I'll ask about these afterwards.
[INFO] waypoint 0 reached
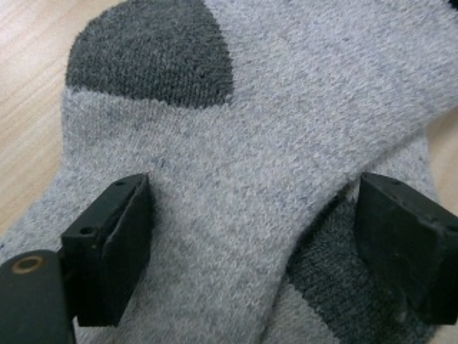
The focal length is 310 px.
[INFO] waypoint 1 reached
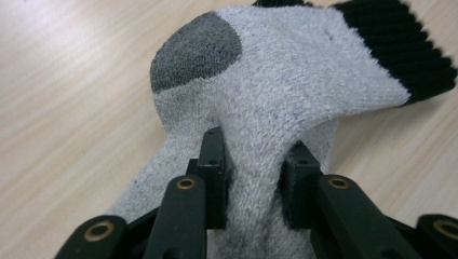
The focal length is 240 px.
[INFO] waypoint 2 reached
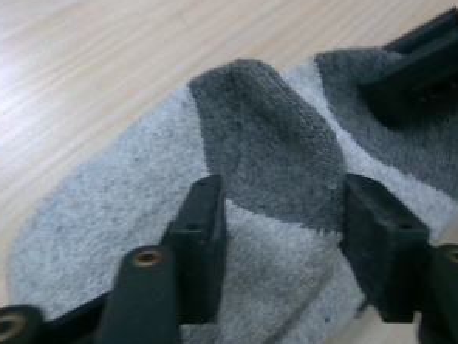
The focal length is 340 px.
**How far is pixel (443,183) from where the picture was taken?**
12 cm

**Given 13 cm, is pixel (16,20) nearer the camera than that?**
No

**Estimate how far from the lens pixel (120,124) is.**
20 cm

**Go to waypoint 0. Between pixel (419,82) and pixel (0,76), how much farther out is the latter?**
4 cm

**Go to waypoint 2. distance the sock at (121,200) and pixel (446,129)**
12 cm

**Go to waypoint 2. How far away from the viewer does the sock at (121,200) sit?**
11 cm

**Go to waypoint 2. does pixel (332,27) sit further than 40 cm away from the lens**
No

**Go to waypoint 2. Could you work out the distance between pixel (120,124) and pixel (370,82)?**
14 cm

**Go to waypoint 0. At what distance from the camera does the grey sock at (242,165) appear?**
9 cm

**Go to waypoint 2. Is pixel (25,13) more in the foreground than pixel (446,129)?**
No

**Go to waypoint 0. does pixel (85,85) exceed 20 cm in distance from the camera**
No

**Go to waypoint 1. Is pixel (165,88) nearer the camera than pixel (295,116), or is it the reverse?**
Pixel (295,116)

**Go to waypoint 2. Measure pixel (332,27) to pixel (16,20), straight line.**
22 cm

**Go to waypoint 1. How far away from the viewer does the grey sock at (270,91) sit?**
9 cm

